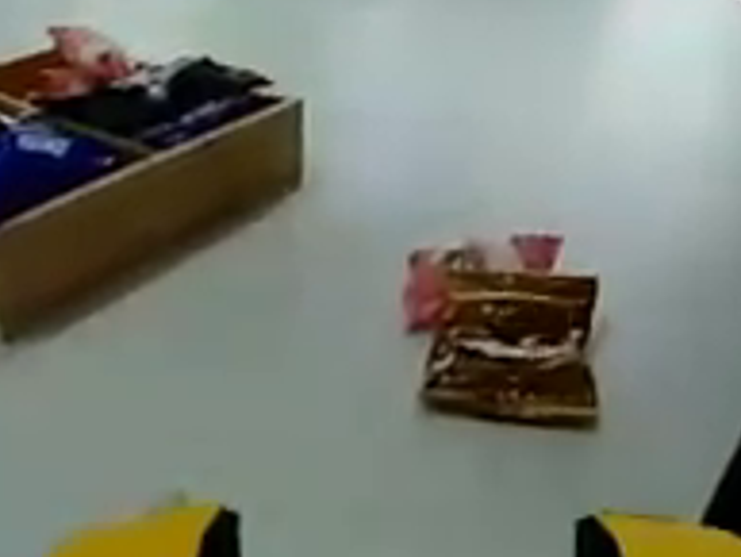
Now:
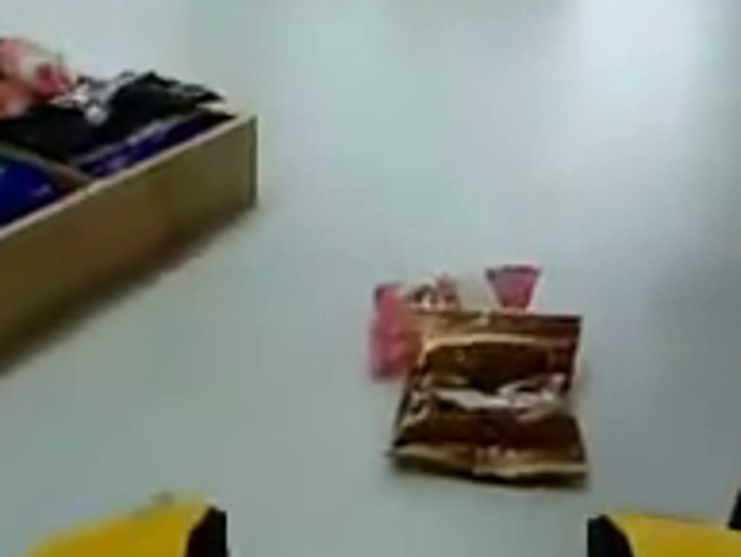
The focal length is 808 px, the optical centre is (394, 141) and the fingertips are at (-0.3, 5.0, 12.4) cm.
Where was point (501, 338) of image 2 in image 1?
[524, 295]
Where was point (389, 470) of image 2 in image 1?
[420, 412]
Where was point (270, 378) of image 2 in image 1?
[313, 332]
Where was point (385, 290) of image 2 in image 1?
[420, 255]
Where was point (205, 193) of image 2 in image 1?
[256, 167]
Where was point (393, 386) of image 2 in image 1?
[424, 338]
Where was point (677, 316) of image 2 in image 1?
[688, 286]
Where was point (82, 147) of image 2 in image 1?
[143, 124]
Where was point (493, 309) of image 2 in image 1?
[517, 271]
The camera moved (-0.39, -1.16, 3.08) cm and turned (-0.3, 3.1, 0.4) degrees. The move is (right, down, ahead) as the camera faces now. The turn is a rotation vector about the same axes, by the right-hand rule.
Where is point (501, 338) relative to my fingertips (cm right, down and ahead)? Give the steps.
Match in image 1: (524, 295)
Lens distortion: small
Corrected for the turn = (524, 295) rotated by (0.3, -3.1, -0.4) degrees = (480, 289)
Disparity in y = 289 - 338 = -49 px
Pixels from centre = 289 - 141 = 148 px
Depth = (focal length · move down - pixels from centre · move ahead) / disparity = (808 · (-1.16) - 148 · 3.08) / (-49) = (-937.28 - 455.84) / (-49) = -1393.12 / (-49) = 28.4 cm
Right of the camera ≈ 3.9 cm
Down from the camera ≈ 7.1 cm
Offset = (right, down, depth) - fingertips = (3.9, 7.1, 28.4) - (-0.3, 5.0, 12.4) = (4.2, 2.1, 16.0) cm
Would the fingertips close on that exact spot? no
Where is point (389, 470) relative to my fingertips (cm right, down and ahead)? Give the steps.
Match in image 1: (420, 412)
Lens distortion: too large to triangulate
Depth by eye ≈ 23.8 cm
Right of the camera ≈ -0.1 cm
Down from the camera ≈ 10.3 cm
Offset = (right, down, depth) - fingertips = (-0.1, 10.3, 23.8) - (-0.3, 5.0, 12.4) = (0.2, 5.3, 11.4) cm
Would the fingertips close on that exact spot? no
